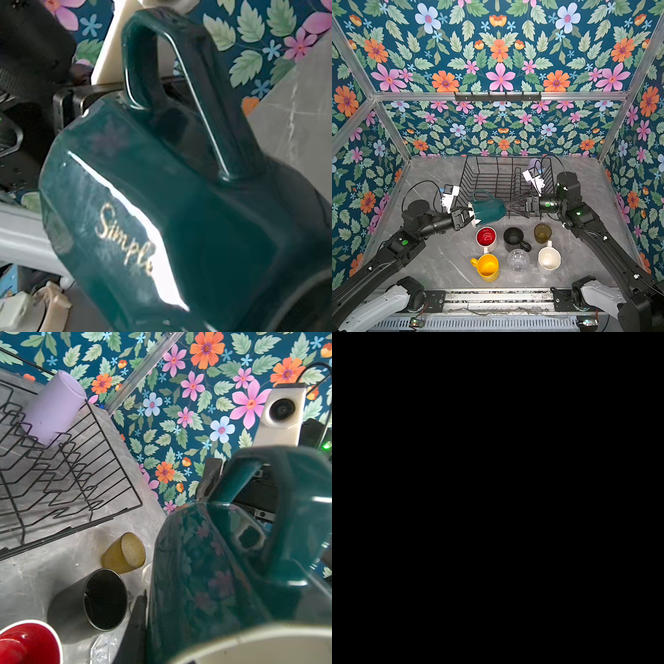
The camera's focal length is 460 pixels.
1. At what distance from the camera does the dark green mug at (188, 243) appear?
around 12.7 centimetres
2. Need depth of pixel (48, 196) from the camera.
around 18.2 centimetres
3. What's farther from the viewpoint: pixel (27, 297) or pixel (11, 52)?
pixel (27, 297)
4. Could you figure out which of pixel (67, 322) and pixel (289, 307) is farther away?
pixel (67, 322)
